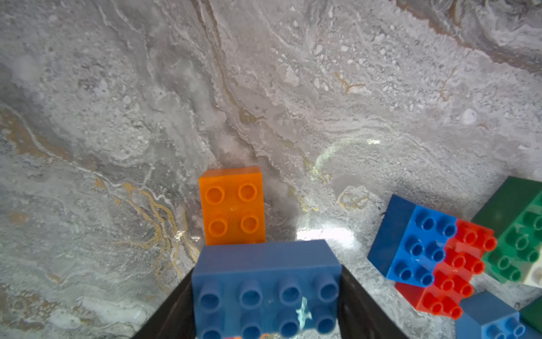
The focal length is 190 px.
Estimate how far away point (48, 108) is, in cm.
9.8
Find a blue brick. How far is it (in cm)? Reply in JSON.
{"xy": [258, 284], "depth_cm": 8.0}
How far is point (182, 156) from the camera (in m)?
0.110
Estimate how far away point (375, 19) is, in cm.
11.0
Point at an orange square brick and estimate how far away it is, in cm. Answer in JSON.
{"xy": [230, 188], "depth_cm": 9.6}
